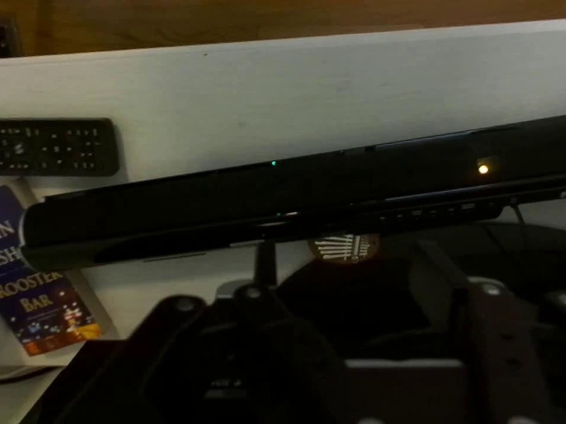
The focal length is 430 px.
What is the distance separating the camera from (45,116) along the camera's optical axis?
42.0 centimetres

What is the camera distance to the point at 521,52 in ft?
1.24

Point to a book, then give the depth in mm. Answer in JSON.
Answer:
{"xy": [12, 265], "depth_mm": 450}

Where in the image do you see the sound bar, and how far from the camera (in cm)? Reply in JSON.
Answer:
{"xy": [183, 206], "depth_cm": 37.4}

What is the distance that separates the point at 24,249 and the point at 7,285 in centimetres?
11.1

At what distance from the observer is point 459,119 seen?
0.40 metres

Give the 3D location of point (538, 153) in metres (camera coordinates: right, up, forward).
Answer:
(0.195, 0.045, 0.339)

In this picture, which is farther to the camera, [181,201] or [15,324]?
[15,324]

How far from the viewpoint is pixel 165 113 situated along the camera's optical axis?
0.41m

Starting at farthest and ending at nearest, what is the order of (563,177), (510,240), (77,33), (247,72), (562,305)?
(77,33) > (510,240) > (247,72) > (563,177) > (562,305)

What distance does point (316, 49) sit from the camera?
1.259 ft

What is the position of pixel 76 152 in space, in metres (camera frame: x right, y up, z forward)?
(-0.197, 0.057, 0.407)

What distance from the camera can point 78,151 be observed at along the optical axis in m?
0.41

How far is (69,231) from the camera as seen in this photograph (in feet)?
1.25

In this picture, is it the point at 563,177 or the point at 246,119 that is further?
the point at 246,119

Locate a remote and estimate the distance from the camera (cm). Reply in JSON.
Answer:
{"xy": [32, 148], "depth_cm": 40.6}

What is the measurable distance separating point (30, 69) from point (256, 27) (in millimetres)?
761

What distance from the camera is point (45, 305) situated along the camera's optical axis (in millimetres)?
467

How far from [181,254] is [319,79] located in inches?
7.91

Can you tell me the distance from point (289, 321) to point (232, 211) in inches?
10.40
